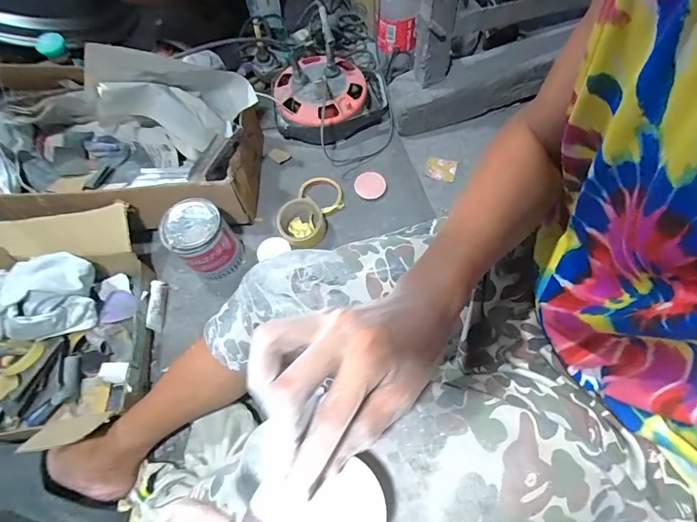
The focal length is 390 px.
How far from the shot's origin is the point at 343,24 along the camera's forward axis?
1040mm

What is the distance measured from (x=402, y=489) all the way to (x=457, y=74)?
2.704 ft

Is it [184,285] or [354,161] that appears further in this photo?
[354,161]

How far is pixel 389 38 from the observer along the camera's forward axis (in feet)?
2.724

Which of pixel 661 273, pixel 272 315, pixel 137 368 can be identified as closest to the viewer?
pixel 661 273

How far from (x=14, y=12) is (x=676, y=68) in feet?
4.009

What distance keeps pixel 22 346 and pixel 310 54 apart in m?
0.813

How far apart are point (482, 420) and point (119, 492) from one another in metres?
0.594

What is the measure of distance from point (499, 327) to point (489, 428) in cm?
13.5

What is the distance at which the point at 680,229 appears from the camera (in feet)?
0.678

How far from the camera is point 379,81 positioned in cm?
90.9

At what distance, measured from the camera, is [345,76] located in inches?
34.73

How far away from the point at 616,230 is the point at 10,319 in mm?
828

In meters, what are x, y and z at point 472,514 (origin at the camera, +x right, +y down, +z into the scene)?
(0.086, 0.175, 0.262)

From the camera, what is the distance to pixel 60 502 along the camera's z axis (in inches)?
21.43

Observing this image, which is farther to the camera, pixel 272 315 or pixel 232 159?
pixel 232 159

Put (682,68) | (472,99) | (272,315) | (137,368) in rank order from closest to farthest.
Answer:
1. (682,68)
2. (272,315)
3. (137,368)
4. (472,99)

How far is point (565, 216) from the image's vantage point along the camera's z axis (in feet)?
1.288

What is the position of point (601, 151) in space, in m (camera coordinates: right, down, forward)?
(0.177, -0.076, 0.265)

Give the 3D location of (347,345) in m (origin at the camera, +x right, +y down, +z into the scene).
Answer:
(0.000, 0.050, 0.229)

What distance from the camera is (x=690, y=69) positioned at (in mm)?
191

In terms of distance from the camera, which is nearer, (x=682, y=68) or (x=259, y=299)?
(x=682, y=68)

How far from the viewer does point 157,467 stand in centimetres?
62.2
